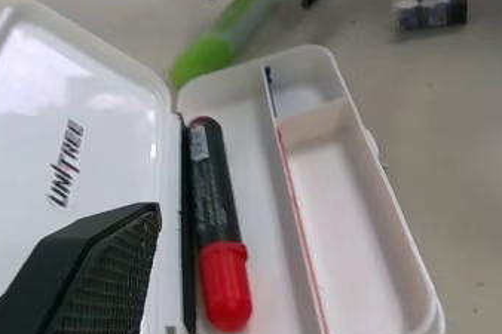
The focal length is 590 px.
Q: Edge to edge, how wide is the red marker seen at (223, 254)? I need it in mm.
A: 18 mm
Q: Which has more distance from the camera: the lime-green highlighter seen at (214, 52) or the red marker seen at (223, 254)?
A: the lime-green highlighter
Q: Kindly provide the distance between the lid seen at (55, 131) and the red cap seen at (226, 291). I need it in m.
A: 0.095 m
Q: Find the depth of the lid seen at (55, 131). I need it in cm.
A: 23.5 cm
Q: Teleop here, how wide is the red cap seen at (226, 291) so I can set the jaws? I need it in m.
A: 0.017 m
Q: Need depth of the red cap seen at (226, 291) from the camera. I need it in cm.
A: 22.1 cm
